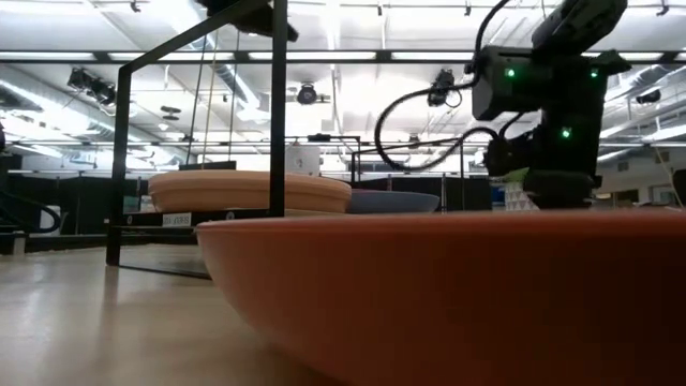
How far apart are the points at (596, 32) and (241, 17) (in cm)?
36.6
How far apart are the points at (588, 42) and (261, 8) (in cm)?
34.5
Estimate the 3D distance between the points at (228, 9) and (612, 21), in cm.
39.4
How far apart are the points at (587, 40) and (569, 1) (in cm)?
4.3
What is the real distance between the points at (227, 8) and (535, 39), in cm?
34.6
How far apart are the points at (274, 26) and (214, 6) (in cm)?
8.0
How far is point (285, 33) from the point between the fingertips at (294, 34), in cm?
1.5
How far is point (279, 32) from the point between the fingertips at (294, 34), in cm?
2.0
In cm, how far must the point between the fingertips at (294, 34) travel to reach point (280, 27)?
2.0
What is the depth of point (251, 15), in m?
0.38
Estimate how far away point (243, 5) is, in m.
0.38
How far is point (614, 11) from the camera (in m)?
0.35
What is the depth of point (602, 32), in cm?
35.2
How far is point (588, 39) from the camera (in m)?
0.36
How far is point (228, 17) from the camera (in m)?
0.37
